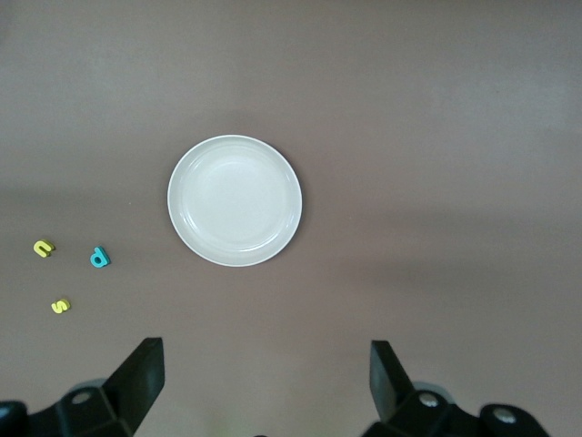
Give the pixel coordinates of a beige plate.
<235, 199>

